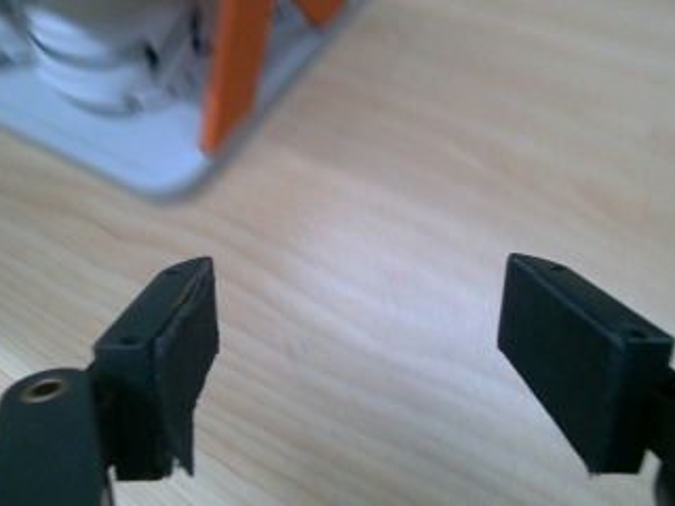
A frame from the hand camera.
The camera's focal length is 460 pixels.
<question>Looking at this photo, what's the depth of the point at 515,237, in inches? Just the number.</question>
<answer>8</answer>
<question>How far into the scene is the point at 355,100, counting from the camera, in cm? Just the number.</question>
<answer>25</answer>
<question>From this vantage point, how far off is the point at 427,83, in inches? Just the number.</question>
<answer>10</answer>
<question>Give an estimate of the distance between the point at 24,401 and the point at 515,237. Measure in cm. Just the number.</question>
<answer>19</answer>
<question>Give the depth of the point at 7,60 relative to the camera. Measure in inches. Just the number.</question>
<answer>10</answer>
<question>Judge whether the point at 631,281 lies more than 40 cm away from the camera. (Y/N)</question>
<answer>N</answer>
